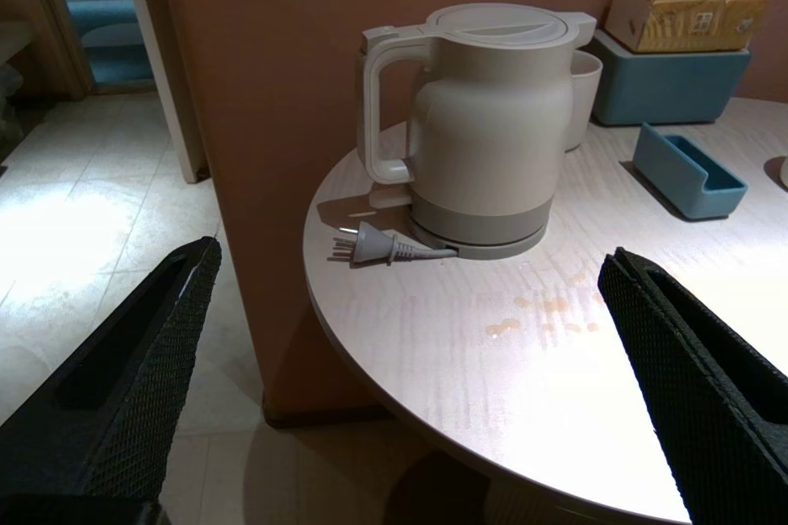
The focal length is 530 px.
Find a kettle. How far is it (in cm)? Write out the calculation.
Pixel: (490, 112)
Endpoints: (358, 113), (565, 140)
Apparent size = √((565 - 358)² + (140 - 113)²) = 209 px
Real size ≈ 17.6 cm
Depth = focal length · real size / apparent size = 530 · 17.6 / 209 = 44.6 cm
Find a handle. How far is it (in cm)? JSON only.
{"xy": [394, 43], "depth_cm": 39.6}
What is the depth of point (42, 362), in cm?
137.3
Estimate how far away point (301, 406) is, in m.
1.21
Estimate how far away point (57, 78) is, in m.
2.54
